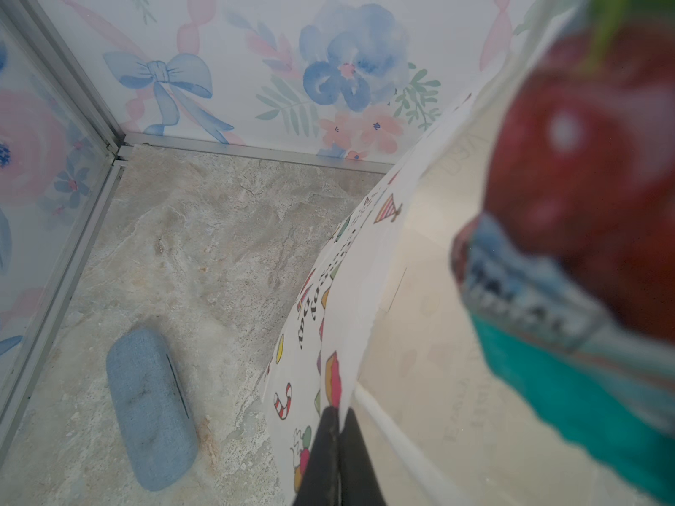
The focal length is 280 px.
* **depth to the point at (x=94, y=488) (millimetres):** 294
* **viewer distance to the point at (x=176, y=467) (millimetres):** 287
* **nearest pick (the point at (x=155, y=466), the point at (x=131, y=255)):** point at (x=155, y=466)
